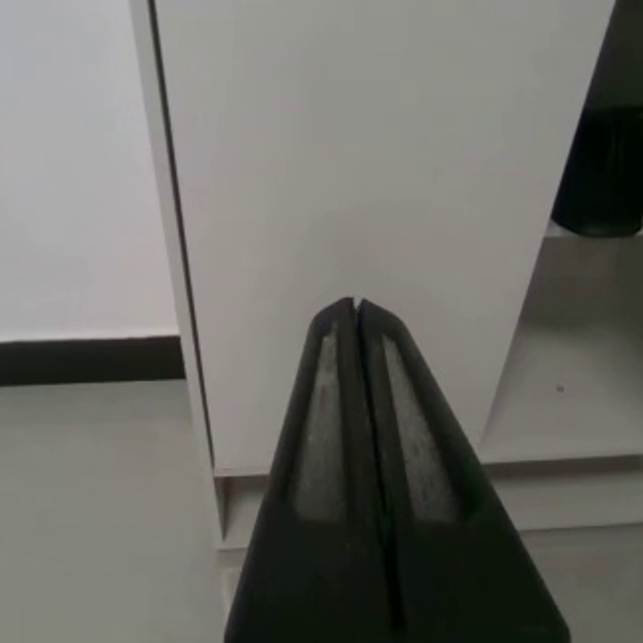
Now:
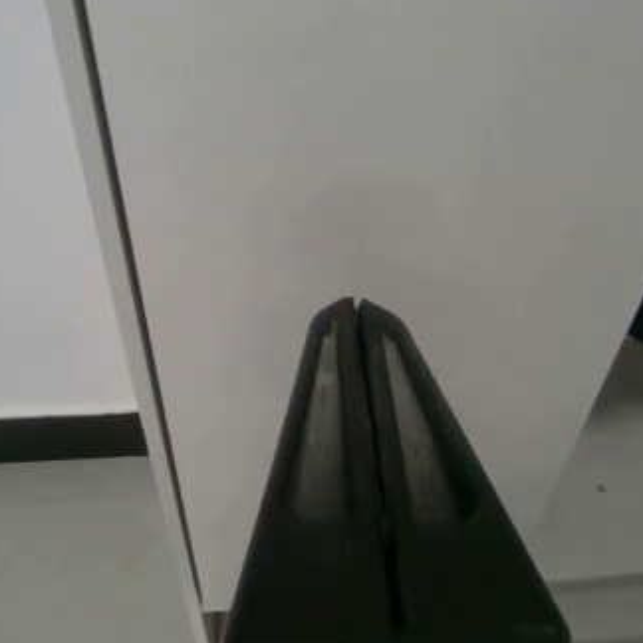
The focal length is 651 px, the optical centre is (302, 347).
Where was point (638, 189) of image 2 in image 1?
[551, 78]
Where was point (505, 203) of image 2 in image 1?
[454, 87]
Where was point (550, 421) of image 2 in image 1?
[501, 283]
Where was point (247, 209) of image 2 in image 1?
[269, 87]
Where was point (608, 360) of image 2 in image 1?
[541, 226]
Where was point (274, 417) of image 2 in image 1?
[285, 269]
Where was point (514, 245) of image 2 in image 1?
[463, 122]
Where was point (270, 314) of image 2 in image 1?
[284, 176]
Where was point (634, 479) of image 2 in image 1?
[588, 380]
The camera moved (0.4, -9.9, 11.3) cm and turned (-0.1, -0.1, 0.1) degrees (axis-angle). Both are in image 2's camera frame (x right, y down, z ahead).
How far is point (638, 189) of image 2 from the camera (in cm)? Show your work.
Match in image 1: (551, 78)
Lens distortion: small
Corrected for the turn = (551, 78) rotated by (0.1, 0.1, -0.1) degrees = (552, 76)
Parallax in y = 76 - 189 = -113 px
Pixels from centre = 76 - 347 = -271 px
Depth = (focal length * move down - pixels from centre * move ahead) / parallax = (651 * (-9.9) - (-271) * 11.3) / (-113) = (-6444.9 - (-3062.3)) / (-113) = -3382.6 / (-113) = 29.9 cm
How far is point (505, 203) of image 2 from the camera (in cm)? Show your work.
Match in image 1: (454, 87)
Lens distortion: small
Corrected for the turn = (454, 87) rotated by (0.1, 0.1, -0.1) degrees = (455, 85)
Parallax in y = 85 - 203 = -118 px
Pixels from centre = 85 - 347 = -262 px
Depth = (focal length * move down - pixels from centre * move ahead) / parallax = (651 * (-9.9) - (-262) * 11.3) / (-118) = (-6444.9 - (-2960.6)) / (-118) = -3484.3 / (-118) = 29.5 cm
